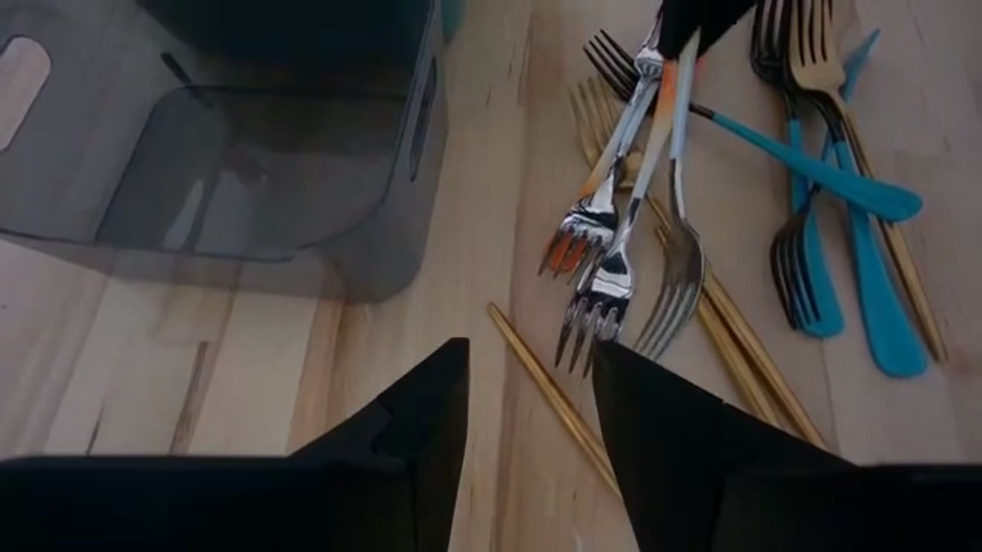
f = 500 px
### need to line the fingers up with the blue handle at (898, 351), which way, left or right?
right

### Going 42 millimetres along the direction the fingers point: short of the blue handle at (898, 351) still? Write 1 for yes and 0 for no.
1

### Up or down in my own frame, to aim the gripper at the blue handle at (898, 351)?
down

